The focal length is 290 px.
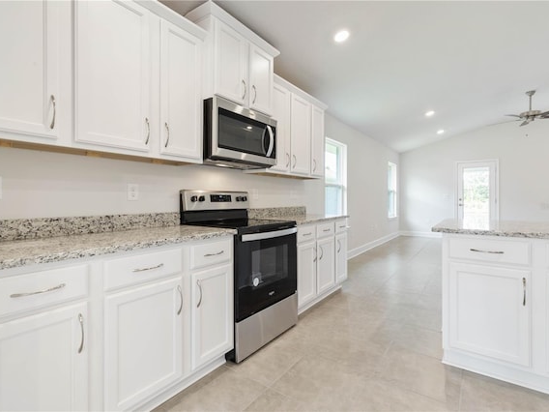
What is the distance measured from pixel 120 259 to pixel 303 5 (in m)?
2.24

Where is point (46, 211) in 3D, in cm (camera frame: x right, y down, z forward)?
(-123, 3, 154)

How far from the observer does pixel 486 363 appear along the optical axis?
6.26ft

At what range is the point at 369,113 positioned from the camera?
4942 millimetres

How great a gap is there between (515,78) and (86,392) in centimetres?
591

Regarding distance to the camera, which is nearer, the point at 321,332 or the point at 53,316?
the point at 53,316

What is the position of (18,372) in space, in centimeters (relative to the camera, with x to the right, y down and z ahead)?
(-92, 60, 102)

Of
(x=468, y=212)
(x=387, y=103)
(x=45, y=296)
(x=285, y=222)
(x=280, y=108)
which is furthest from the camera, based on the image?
(x=468, y=212)

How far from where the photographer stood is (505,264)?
180 cm

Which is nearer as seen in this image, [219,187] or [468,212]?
[219,187]

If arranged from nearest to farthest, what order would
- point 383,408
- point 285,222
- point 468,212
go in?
point 383,408, point 285,222, point 468,212

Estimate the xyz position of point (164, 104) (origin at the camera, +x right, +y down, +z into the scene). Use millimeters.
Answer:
(-693, -637, 1820)

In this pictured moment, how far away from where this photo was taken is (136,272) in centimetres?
138

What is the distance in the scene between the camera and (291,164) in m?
3.13

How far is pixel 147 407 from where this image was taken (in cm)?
151

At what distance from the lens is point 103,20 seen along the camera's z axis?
4.96 feet

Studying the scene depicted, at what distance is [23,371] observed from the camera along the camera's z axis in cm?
104

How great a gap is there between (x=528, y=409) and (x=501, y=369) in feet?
0.90

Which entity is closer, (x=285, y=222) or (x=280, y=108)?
(x=285, y=222)

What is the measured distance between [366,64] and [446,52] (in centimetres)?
90

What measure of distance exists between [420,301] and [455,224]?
1.43m

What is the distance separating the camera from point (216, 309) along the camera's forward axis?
5.94 feet

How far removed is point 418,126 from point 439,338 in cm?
504
